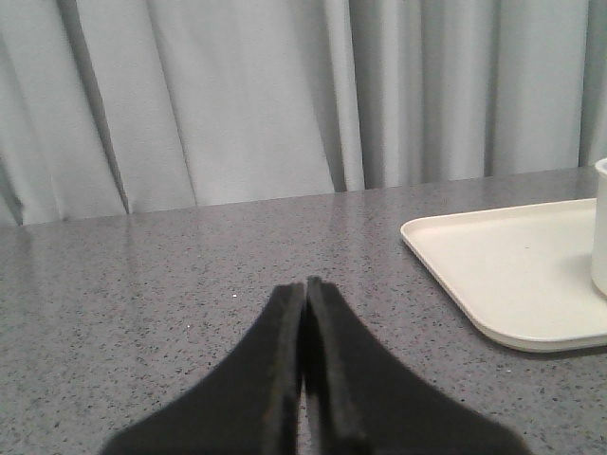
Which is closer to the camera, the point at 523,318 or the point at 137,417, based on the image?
the point at 137,417

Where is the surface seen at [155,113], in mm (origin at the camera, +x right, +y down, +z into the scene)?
(-185, -116, 579)

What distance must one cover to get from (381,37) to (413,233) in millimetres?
293

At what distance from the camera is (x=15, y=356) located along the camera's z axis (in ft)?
1.041

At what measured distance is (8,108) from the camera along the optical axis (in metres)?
0.578

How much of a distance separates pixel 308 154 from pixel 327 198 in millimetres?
65

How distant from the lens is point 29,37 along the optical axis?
1.777ft

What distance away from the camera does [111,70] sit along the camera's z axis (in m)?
0.555

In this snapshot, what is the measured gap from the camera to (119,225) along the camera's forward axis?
578 millimetres

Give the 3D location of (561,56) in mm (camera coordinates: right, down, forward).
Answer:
(343, -200, 626)

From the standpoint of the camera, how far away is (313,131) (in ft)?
2.041

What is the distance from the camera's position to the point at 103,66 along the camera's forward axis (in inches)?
21.73

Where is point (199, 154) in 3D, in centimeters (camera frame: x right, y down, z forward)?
(-13.9, -7.0, 62.0)

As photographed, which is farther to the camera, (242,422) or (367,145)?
(367,145)

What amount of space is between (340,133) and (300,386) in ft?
1.835

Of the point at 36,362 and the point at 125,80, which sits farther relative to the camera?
the point at 125,80

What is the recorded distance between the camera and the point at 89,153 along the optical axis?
590mm

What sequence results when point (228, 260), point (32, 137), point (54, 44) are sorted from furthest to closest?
point (32, 137)
point (54, 44)
point (228, 260)

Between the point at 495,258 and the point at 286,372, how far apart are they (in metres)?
0.358

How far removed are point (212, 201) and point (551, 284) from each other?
0.429 m

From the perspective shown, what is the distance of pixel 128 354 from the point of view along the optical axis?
308 mm

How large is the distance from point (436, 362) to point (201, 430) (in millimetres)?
241

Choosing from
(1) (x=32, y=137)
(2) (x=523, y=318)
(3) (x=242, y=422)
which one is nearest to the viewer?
(3) (x=242, y=422)
